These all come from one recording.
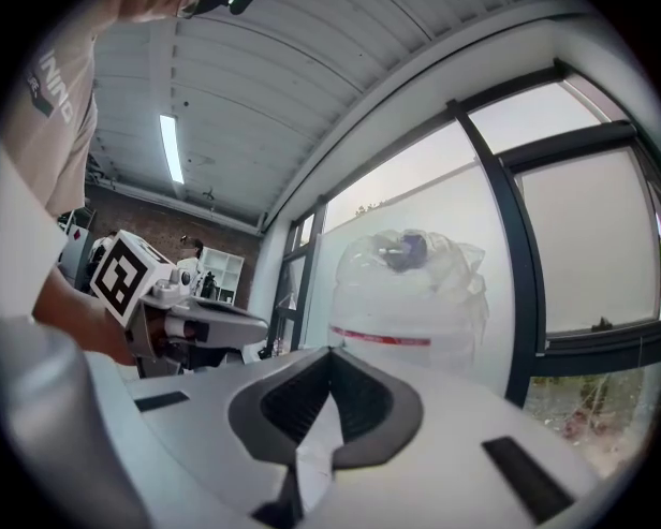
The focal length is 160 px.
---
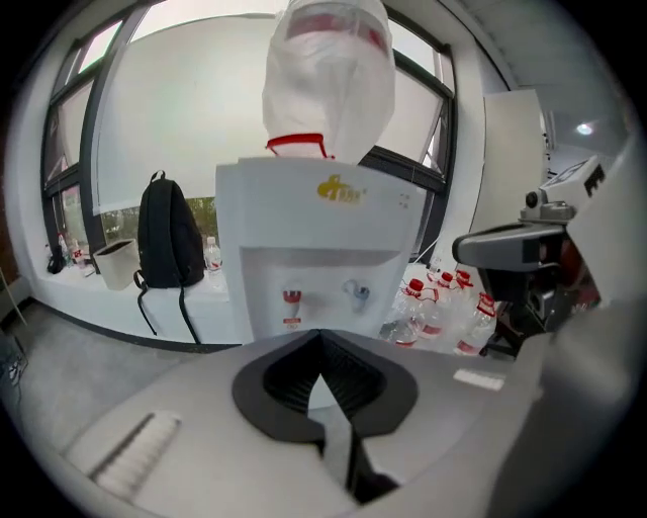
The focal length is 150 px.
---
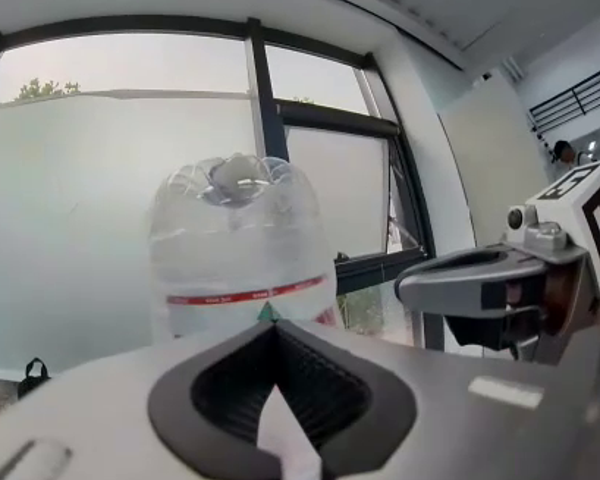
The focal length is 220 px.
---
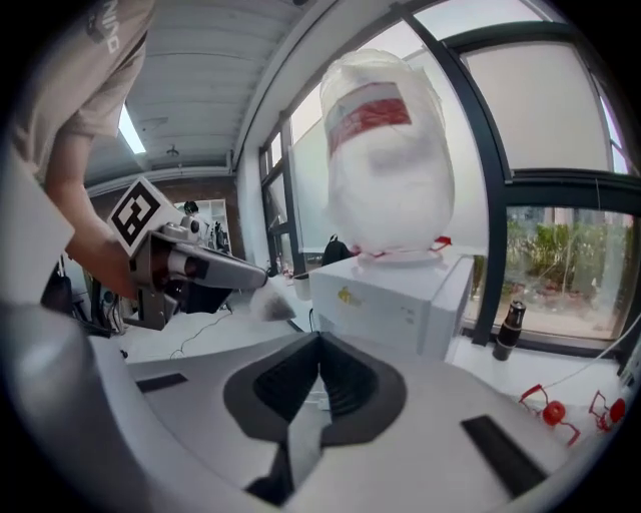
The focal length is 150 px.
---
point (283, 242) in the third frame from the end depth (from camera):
0.2 meters
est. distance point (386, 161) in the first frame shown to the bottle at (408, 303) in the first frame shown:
1.6 meters
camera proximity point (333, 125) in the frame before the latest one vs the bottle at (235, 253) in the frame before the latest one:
The bottle at (235, 253) in the frame before the latest one
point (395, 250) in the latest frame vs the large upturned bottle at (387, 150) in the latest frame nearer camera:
The large upturned bottle at (387, 150) in the latest frame
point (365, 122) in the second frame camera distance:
0.2 meters
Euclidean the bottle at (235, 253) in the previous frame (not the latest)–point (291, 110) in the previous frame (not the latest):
1.0 meters
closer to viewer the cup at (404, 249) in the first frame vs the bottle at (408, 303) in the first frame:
The bottle
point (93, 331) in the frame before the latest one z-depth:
0.6 meters
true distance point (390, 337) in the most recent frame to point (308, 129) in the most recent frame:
1.8 meters
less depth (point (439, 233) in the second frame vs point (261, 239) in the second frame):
Point (261, 239) in the second frame
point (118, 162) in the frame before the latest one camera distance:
0.7 meters
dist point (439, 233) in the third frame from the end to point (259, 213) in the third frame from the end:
1.4 meters
